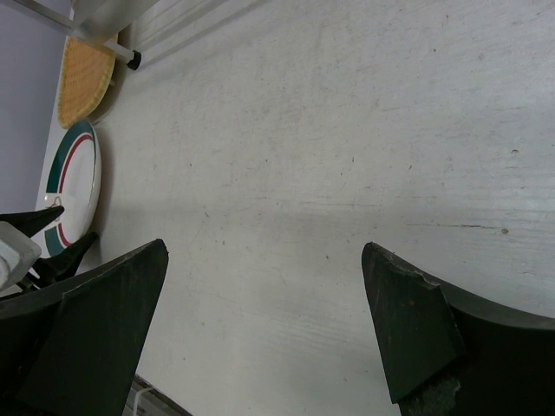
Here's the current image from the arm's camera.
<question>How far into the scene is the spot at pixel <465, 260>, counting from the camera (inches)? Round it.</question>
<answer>Around 6 inches.</answer>
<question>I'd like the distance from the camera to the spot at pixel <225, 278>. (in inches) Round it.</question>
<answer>Roughly 10 inches.</answer>
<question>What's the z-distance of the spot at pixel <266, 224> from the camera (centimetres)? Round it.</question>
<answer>Roughly 24 centimetres from the viewpoint.</answer>
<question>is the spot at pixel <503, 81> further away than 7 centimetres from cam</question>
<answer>Yes.</answer>
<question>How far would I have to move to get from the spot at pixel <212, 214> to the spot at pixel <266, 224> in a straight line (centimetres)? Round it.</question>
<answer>approx 6 centimetres</answer>
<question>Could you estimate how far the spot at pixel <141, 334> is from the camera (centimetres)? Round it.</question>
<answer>The depth is 12 centimetres.</answer>
